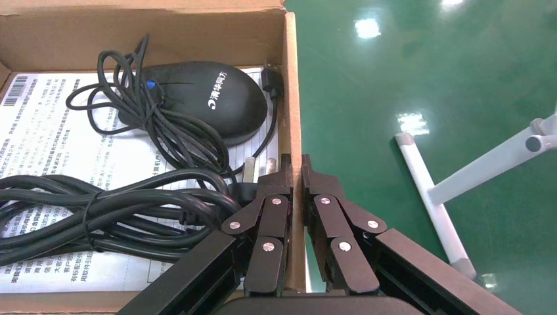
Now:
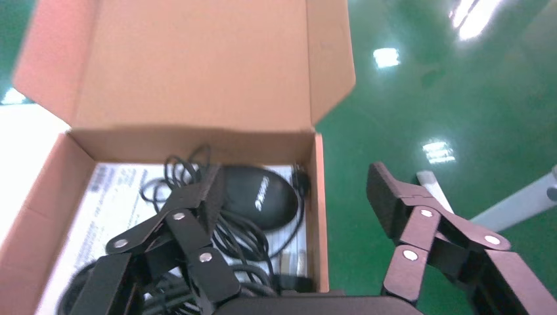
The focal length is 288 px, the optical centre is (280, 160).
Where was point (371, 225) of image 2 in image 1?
[349, 185]
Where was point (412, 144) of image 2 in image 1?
[393, 106]
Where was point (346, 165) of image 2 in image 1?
[325, 126]
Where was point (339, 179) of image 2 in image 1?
[318, 140]
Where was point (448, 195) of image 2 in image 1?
[424, 156]
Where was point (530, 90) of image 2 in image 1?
[507, 57]
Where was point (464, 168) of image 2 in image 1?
[441, 130]
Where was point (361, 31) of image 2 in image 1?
out of view
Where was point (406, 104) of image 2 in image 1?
[387, 65]
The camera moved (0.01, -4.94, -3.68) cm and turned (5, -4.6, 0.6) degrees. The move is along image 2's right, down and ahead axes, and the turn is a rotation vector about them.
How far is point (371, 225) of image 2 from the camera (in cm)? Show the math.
Match in image 1: (349, 185)
Lens distortion: small
Without the rotation = (349, 185) rotated by (-5, 4.6, -0.6) degrees = (375, 211)
Disparity in y = 211 - 225 = -14 px
Pixels from centre = 211 - 160 = 51 px
Depth = (focal length × move down - pixels from centre × move ahead) / disparity = (288 × (-4.94) - 51 × (-3.68)) / (-14) = (-1422.72 - (-187.68)) / (-14) = -1235.04 / (-14) = 88.2 cm
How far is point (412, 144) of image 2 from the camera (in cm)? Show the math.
Match in image 1: (393, 106)
Lens distortion: small
Without the rotation = (393, 106) rotated by (-5, 4.6, -0.6) degrees = (418, 129)
Disparity in y = 129 - 144 = -15 px
Pixels from centre = 129 - 160 = -31 px
Depth = (focal length × move down - pixels from centre × move ahead) / disparity = (288 × (-4.94) - (-31) × (-3.68)) / (-15) = (-1422.72 - 114.08) / (-15) = -1536.8 / (-15) = 102.5 cm
